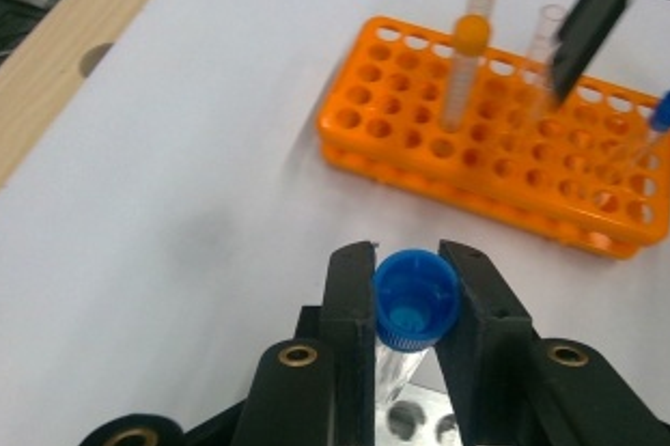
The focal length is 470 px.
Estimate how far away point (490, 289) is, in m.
0.085
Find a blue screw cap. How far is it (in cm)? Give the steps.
Location: (416, 283)
Opposite edges: (413, 249), (422, 348)
Span in pixels = √((422 - 413)² + (348 - 249)²) = 99 px
Physical span ≈ 1.9 cm
Distance from the camera = focal length × physical span / span in pixels = 470 × 1.9 / 99 = 9.0 cm
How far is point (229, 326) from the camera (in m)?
0.306
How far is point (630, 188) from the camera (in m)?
0.308
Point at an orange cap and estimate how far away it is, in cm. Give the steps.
Location: (470, 29)
Opposite edges: (453, 35), (487, 35)
Span in pixels = 487 - 453 = 34 px
Physical span ≈ 1.8 cm
Distance from the camera = focal length × physical span / span in pixels = 470 × 1.8 / 34 = 24.9 cm
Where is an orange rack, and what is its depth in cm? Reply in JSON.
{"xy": [535, 177], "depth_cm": 31.6}
